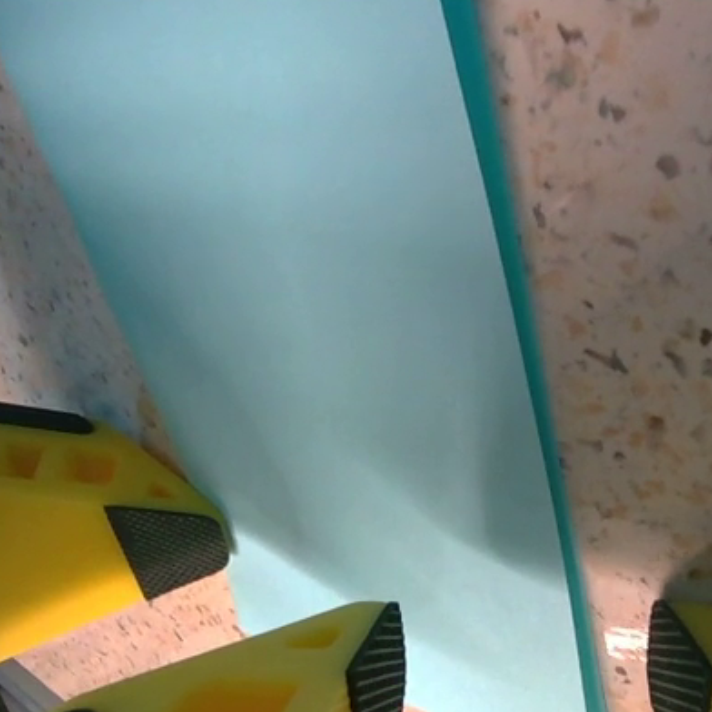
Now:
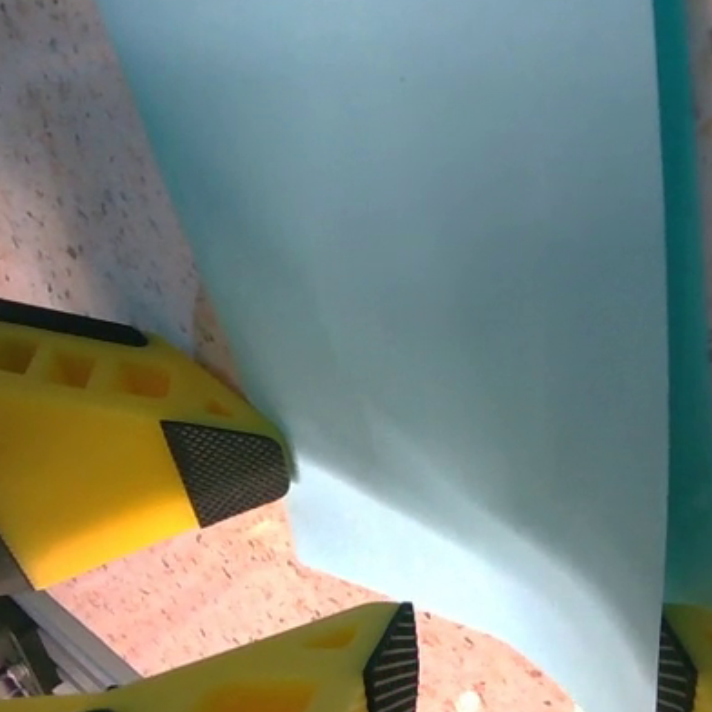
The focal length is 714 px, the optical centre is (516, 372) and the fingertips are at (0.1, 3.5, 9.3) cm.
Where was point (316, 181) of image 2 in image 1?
[235, 298]
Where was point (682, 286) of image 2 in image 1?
[534, 405]
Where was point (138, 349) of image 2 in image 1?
[85, 437]
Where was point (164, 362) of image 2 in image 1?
[109, 448]
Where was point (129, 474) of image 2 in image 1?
[76, 556]
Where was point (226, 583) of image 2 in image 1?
[177, 645]
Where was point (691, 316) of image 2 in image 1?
[547, 431]
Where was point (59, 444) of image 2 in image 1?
[5, 532]
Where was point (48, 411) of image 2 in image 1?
out of view
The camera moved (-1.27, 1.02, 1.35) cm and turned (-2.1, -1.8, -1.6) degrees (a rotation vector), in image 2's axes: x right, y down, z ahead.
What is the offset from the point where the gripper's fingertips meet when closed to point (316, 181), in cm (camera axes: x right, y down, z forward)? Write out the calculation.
Match in image 1: (235, 298)
Lens distortion: small
With the camera's turn undone = (235, 298) rotated by (2.1, 1.8, 1.6) degrees = (262, 265)
Shift in y = 265 − 181 = 84 px
Pixels from centre = 265 − 372 = -107 px
Depth = (focal length × move down − pixels from centre × move ahead) ÷ shift = (714 × 1.02 − (-107) × 1.35) ÷ 84 = (728.28 − (-144.45)) ÷ 84 = 872.73 ÷ 84 = 10.4 cm
Right of the camera = (x − centre x) × depth ÷ focal length = (316 − 516) × 10.4 ÷ 714 = -2.9 cm
Down from the camera = (y − centre y) × depth ÷ focal length = (181 − 372) × 10.4 ÷ 714 = -2.8 cm
From the fingertips = (right, down, depth) − fingertips = (-2.9, -2.8, 10.4) − (0.1, 3.5, 9.3) = (-3.0, -6.3, 1.1) cm
Between the fingers? no
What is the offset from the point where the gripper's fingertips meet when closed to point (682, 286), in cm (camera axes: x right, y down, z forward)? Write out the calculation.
Match in image 1: (534, 405)
Lens distortion: small
With the camera's turn undone = (534, 405) rotated by (2.1, 1.8, 1.6) degrees = (556, 380)
Shift in x = 556 − 682 = -126 px
Pixels from centre = 556 − 516 = 40 px
Depth = (focal length × move right − pixels from centre × move ahead) ÷ shift = (714 × (-1.27) − 40 × 1.35) ÷ (-126) = (-906.78 − 54) ÷ (-126) = -960.78 ÷ (-126) = 7.6 cm
Right of the camera = (x − centre x) × depth ÷ focal length = (682 − 516) × 7.6 ÷ 714 = 1.8 cm
Down from the camera = (y − centre y) × depth ÷ focal length = (286 − 372) × 7.6 ÷ 714 = -0.9 cm
From the fingertips = (right, down, depth) − fingertips = (1.8, -0.9, 7.6) − (0.1, 3.5, 9.3) = (1.7, -4.4, -1.7) cm
Between the fingers? no
